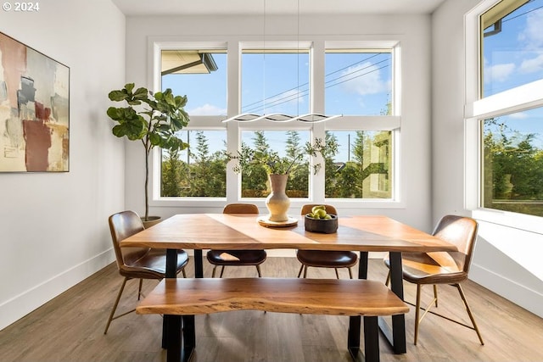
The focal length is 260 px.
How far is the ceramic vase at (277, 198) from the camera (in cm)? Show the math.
Edges: (278, 174), (277, 222)
True span ≈ 39.0 cm
Span in the image = √((278 − 277)² + (222 − 174)²) = 48 px
Depth = focal length × true span / span in the image = 260 × 39.0 / 48 = 211.2 cm
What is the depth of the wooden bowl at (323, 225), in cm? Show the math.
Edges: (304, 224), (338, 224)
True span ≈ 24.5 cm
Span in the image = 338 − 304 = 34 px
Depth = focal length × true span / span in the image = 260 × 24.5 / 34 = 187.4 cm
